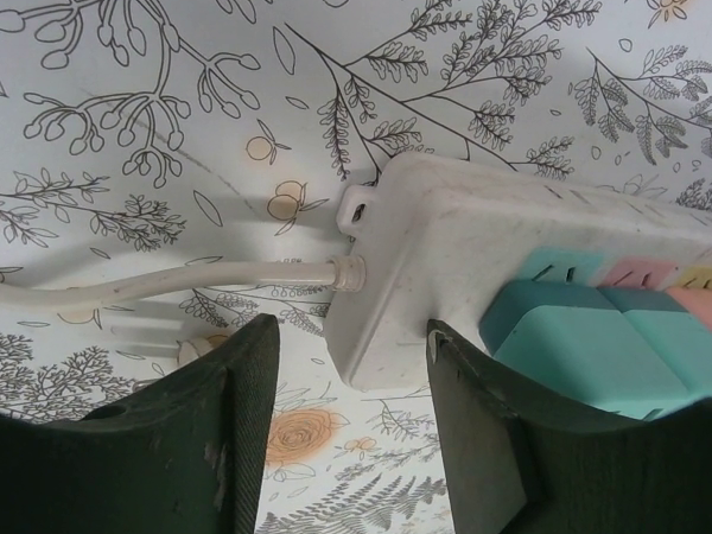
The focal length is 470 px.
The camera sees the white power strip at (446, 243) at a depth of 13cm.
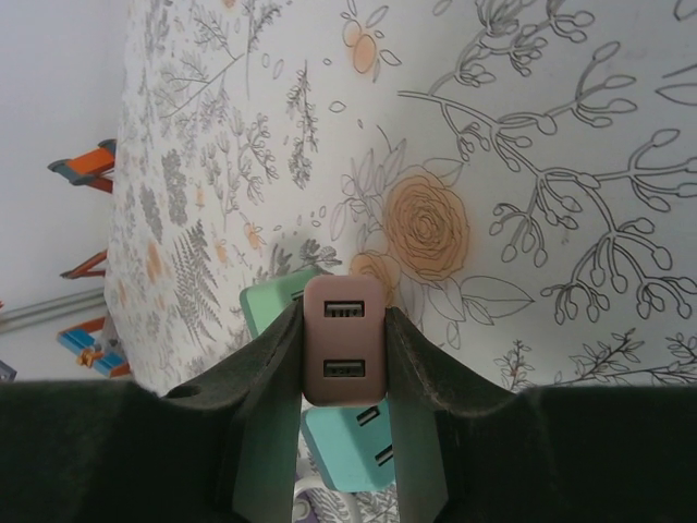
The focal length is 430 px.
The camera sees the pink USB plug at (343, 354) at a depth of 13cm.
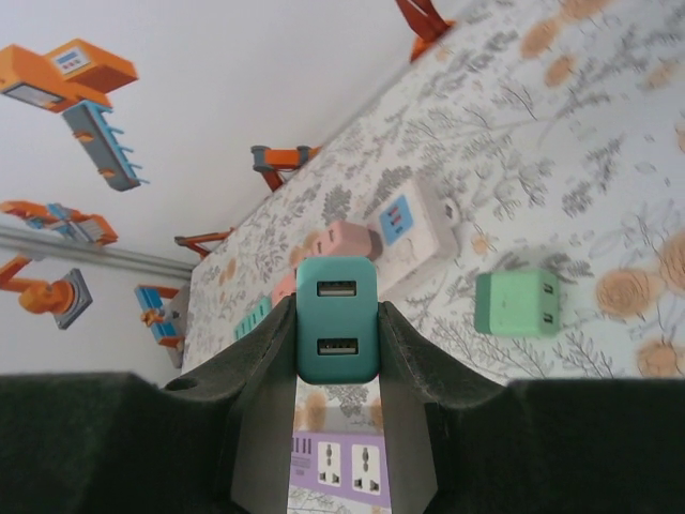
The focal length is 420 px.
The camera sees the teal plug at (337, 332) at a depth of 13cm.
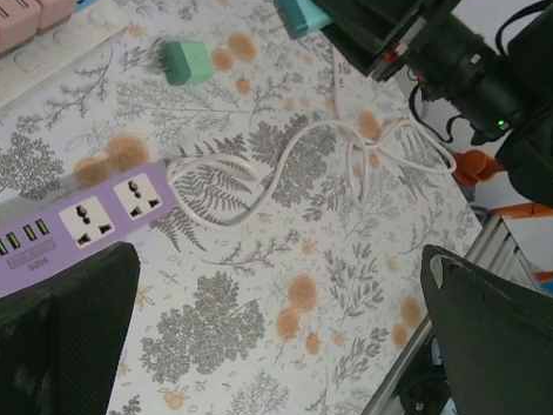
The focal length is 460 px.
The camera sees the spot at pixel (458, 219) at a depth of 73cm.
